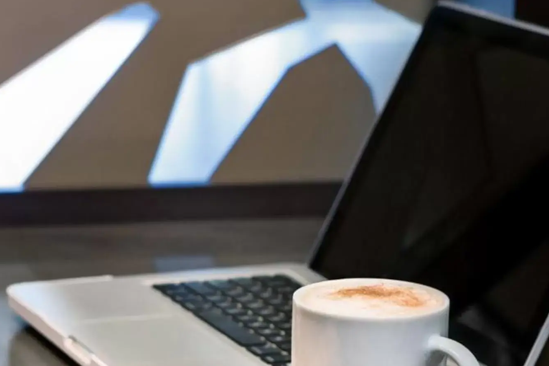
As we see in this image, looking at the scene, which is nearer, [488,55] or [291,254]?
[488,55]

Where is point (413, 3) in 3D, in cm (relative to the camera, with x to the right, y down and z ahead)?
(15, -19, 152)

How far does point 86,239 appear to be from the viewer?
4.61ft

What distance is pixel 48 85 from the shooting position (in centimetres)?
143

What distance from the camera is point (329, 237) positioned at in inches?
48.3

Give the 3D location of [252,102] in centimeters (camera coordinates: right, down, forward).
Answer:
(-2, -9, 149)

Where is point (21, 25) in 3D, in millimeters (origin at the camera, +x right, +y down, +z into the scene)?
(-254, -158, 1407)

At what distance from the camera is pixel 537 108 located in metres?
1.06

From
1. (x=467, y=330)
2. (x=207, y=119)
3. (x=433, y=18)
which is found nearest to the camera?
(x=467, y=330)

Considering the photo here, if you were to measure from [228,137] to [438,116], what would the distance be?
1.21 feet

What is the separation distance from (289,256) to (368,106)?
240 mm

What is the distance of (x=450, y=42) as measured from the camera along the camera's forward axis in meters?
1.20

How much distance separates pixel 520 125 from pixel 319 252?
24 centimetres

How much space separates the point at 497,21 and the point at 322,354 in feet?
1.59

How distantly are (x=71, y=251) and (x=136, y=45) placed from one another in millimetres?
230

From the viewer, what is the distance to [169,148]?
148cm

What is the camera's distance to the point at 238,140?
149 centimetres

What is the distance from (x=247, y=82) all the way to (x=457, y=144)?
39 centimetres

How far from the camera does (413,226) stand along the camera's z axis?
1.14 m

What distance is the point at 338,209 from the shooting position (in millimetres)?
1233

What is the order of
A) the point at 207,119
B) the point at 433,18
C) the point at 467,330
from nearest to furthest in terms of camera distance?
the point at 467,330 → the point at 433,18 → the point at 207,119

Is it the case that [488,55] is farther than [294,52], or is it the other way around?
[294,52]
